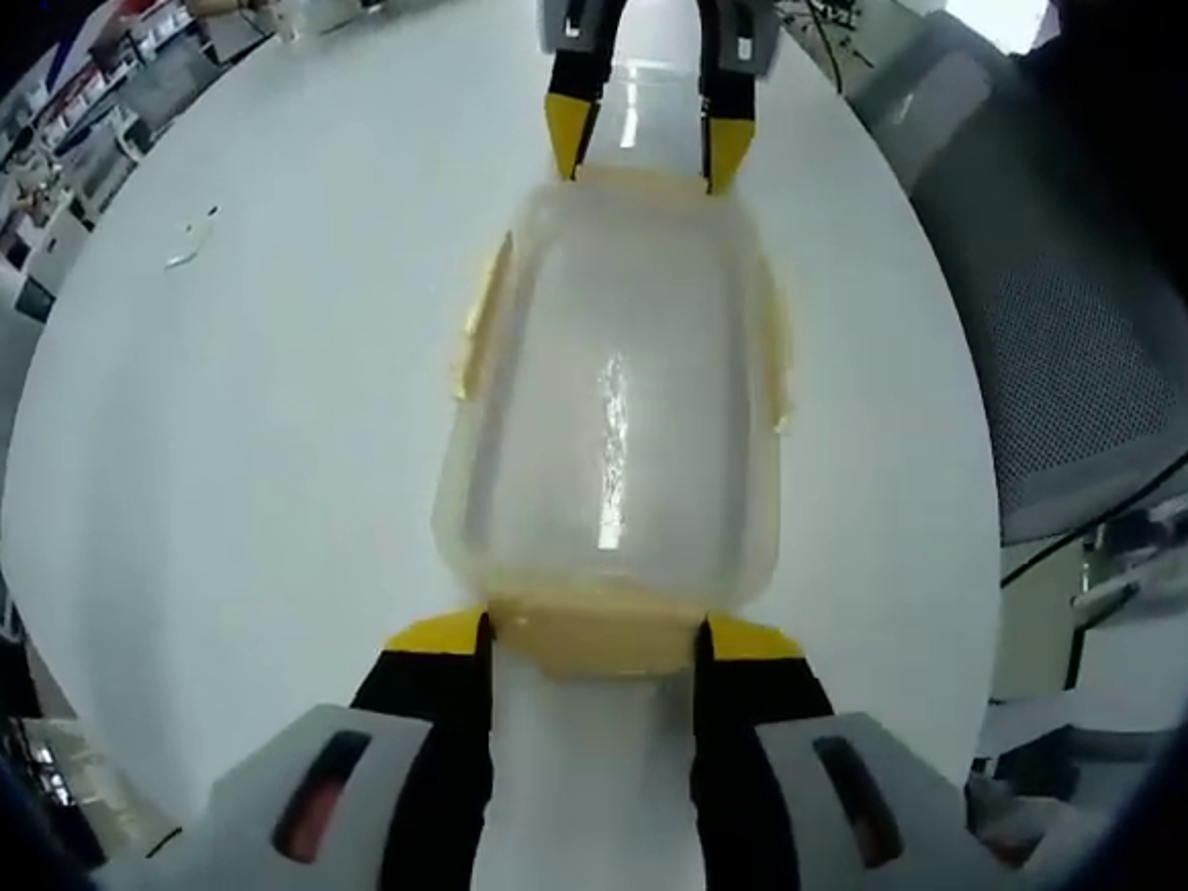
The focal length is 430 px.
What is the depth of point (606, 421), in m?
0.170
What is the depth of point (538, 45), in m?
0.313
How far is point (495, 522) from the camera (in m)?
0.152
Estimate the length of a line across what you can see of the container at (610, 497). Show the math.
Real span: about 13.6 cm
Opposite edges: (457, 412), (775, 431)
Span in the image = sqrt((775 - 457)^2 + (431 - 412)^2) = 319 px
